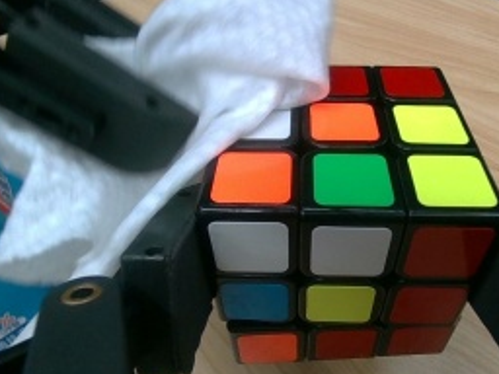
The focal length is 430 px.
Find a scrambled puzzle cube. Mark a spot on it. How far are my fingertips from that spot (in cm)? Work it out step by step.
Where the fingertips would meet: at (329, 219), depth ≈ 11.2 cm
Scrambled puzzle cube: at (351, 209), depth ≈ 7.0 cm
Ahead = object depth - fingertip depth = 7.0 - 11.2 = -4.2 cm
Right of the fingertips ≈ 0.0 cm
Down from the fingertips ≈ -0.4 cm
Distance = sqrt(ahead^2 + right^2 + down^2) = sqrt((-4.2)^2 + 0.0^2 + (-0.4)^2) = 4.2 cm
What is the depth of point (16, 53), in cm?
8.0
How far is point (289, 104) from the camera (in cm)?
9.0
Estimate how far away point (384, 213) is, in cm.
7.0
